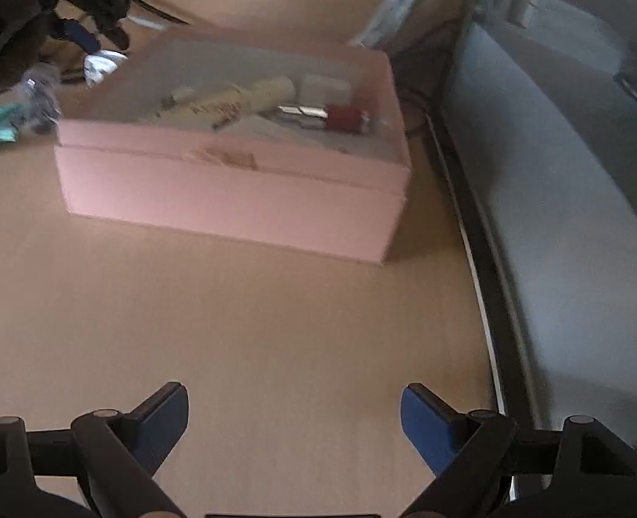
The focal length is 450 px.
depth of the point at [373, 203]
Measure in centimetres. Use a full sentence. The distance between the lens and the point at [373, 203] is 23.8 cm.
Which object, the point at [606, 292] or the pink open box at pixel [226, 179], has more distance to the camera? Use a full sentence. Of the two, the point at [606, 292] and the pink open box at pixel [226, 179], the farther is the pink open box at pixel [226, 179].
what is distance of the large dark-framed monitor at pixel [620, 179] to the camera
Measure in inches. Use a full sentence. Relative to the camera, the large dark-framed monitor at pixel [620, 179] sits at a depth of 5.6 in.
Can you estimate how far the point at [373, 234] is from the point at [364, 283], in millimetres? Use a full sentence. A straight line from the point at [364, 283] to the point at [373, 234] would be 29 mm long.
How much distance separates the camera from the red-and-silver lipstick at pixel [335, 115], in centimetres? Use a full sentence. The red-and-silver lipstick at pixel [335, 115] has a depth from the camera of 36.0 cm.
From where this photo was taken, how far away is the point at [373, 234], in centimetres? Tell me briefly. The point at [373, 234] is at a depth of 25.2 cm.
